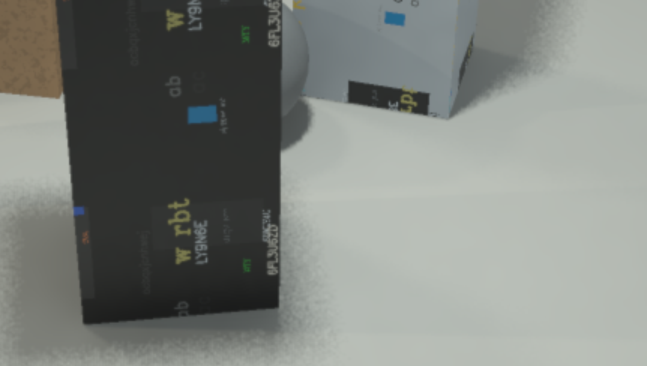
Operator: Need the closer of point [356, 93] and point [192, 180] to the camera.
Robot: point [192, 180]
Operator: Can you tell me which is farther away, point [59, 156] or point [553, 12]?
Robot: point [553, 12]
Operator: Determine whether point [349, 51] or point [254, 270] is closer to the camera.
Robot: point [254, 270]
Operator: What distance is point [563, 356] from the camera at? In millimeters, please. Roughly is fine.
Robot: 575
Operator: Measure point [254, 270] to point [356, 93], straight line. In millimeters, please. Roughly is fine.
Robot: 153
